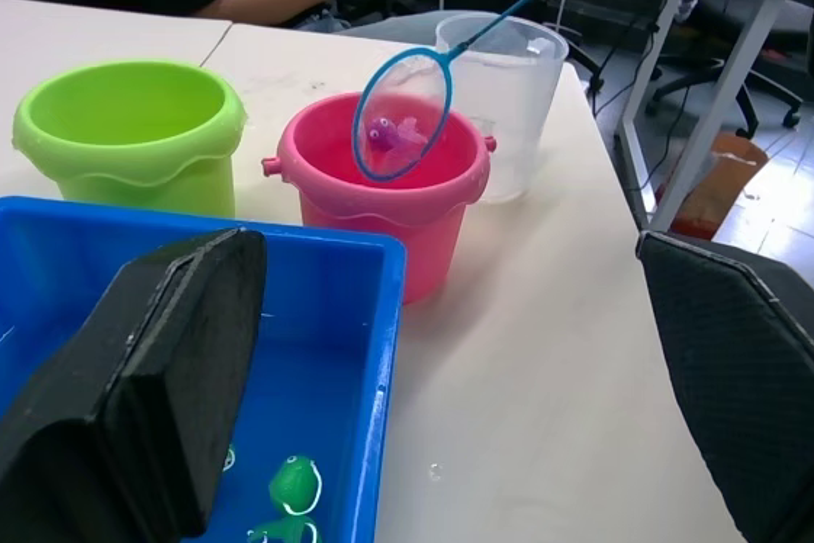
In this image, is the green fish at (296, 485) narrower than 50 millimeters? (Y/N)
Y.
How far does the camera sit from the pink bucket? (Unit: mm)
274
